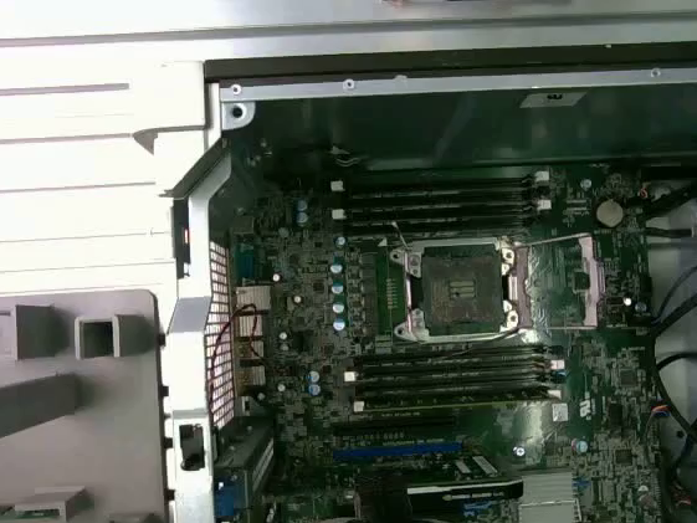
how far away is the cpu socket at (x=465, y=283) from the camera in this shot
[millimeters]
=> approx. 362 mm
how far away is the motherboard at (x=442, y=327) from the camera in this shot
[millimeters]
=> approx. 362 mm
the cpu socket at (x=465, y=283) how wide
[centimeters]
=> approx. 8.3 cm
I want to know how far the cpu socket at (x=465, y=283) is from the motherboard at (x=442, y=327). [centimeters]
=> approx. 3.6 cm
